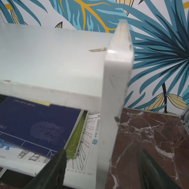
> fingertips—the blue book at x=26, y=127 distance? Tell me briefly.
Distance from the claw tips to the blue book at x=26, y=127 is estimated at 7.0 inches.
